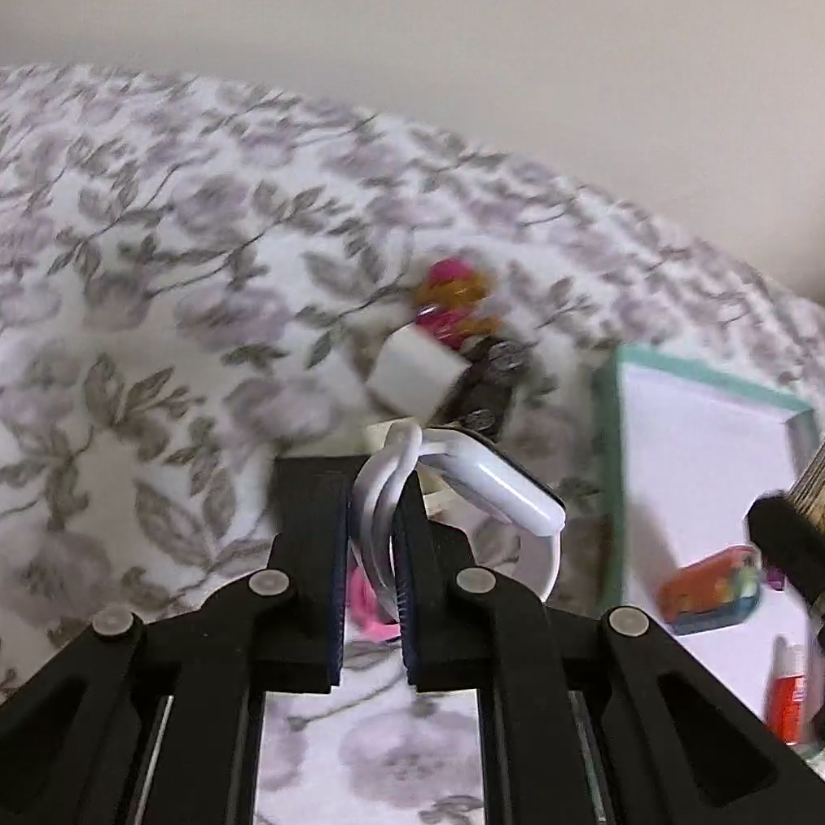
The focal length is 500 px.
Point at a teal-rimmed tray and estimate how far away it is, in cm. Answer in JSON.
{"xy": [608, 449], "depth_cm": 27.9}
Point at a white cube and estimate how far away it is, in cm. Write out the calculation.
Location: (409, 376)
Endpoints: (387, 411), (436, 342)
Size in the image = √((436 − 387)² + (411 − 342)²) = 85 px
Real size ≈ 4.8 cm
Depth = focal length × real size / size in the image = 500 × 4.8 / 85 = 28.2 cm
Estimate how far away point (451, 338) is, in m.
0.300
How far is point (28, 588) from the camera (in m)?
0.203
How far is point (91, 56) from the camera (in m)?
0.498
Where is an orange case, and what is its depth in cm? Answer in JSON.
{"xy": [710, 588], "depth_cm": 19.9}
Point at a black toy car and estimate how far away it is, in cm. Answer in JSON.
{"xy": [486, 384], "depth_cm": 28.0}
